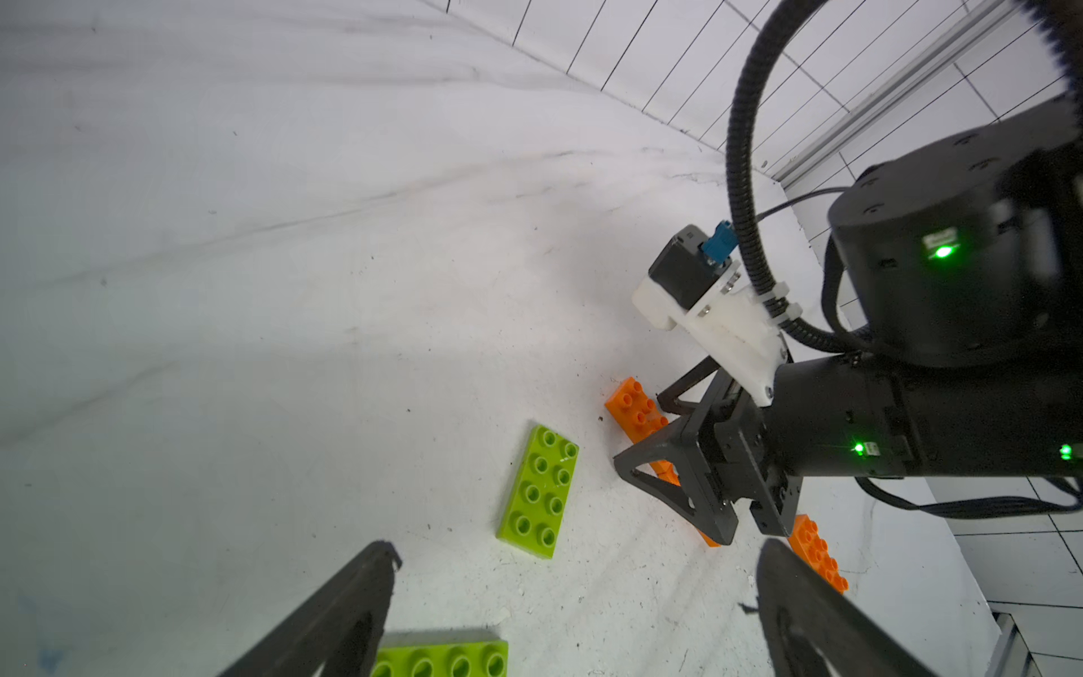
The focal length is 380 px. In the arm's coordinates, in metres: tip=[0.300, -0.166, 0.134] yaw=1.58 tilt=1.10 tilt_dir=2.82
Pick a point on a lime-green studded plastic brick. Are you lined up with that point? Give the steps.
Lime-green studded plastic brick: at (532, 515)
Spot straight below the gripper: (427, 566)
Error right in the image: about 0.050 m
Error up in the image: about 0.023 m
Image right, in the arm's axes = (cos(yaw), sin(yaw)) = (cos(1.58), sin(1.58)) = (-0.009, 1.000)
Image up, in the arm's axes = (-sin(yaw), cos(yaw)) = (-1.000, -0.009)
Move = error right * image right + error up * image up = 0.050 * (-0.009, 1.000) + 0.023 * (-1.000, -0.009) = (-0.023, 0.050) m
Goal = tip + move = (0.300, -0.166) + (-0.023, 0.050) = (0.277, -0.116) m
Length of the move = sqrt((-0.023)^2 + 0.050^2) = 0.055 m
Lined up (within 0.02 m)? 0.055 >= 0.02, so no
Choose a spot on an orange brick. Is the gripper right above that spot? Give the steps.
Orange brick: at (810, 546)
Spot straight below the gripper: (427, 566)
Error right in the image: about 0.317 m
Error up in the image: about 0.016 m
Image right, in the arm's axes = (cos(yaw), sin(yaw)) = (cos(1.58), sin(1.58)) = (-0.009, 1.000)
Image up, in the arm's axes = (-sin(yaw), cos(yaw)) = (-1.000, -0.009)
Move = error right * image right + error up * image up = 0.317 * (-0.009, 1.000) + 0.016 * (-1.000, -0.009) = (-0.019, 0.317) m
Goal = tip + move = (0.300, -0.166) + (-0.019, 0.317) = (0.281, 0.151) m
Length of the move = sqrt((-0.019)^2 + 0.317^2) = 0.318 m
Lined up (within 0.02 m)? 0.318 >= 0.02, so no
